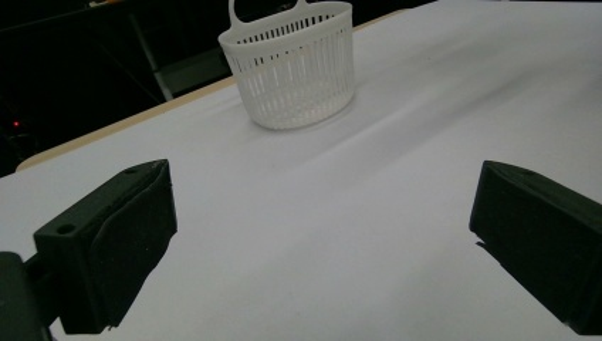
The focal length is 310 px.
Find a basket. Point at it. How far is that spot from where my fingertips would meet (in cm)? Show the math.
Where the fingertips would meet: at (328, 176), depth ≈ 11.2 cm
Basket: at (288, 49), depth ≈ 27.5 cm
Ahead = object depth − fingertip depth = 27.5 − 11.2 = 16.3 cm
Right of the fingertips ≈ -2.1 cm
Down from the fingertips ≈ -11.1 cm
Total distance = √(ahead² + right² + down²) = √(16.3² + (-2.1)² + (-11.1)²) = 19.8 cm
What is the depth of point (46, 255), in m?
0.057
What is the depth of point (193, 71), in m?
1.617
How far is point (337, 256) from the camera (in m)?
0.193
